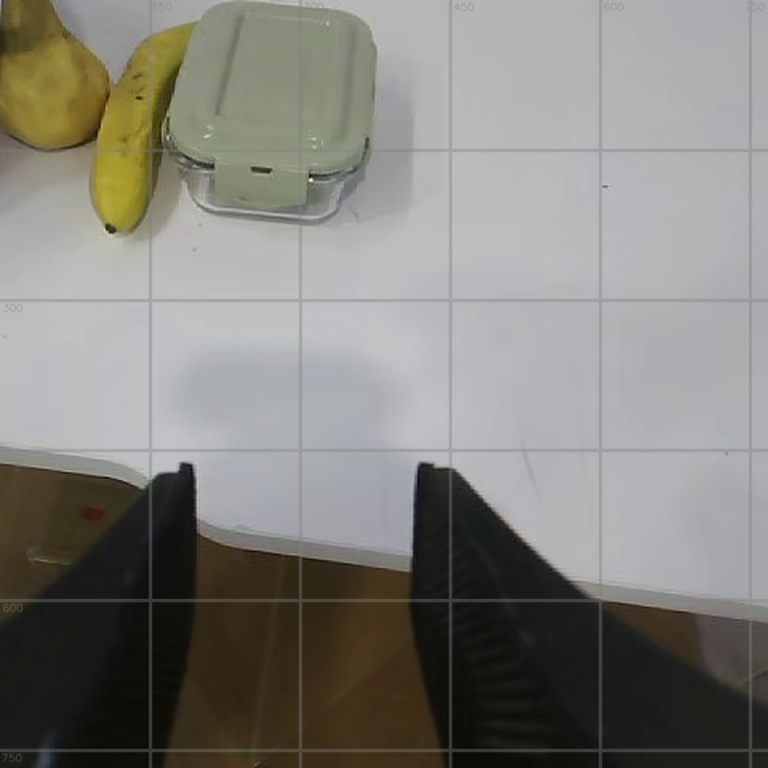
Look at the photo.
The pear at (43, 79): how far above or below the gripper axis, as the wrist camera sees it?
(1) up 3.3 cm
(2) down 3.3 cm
1
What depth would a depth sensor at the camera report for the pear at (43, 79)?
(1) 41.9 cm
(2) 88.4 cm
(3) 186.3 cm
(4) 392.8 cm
1
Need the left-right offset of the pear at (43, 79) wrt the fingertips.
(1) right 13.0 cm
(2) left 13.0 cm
2
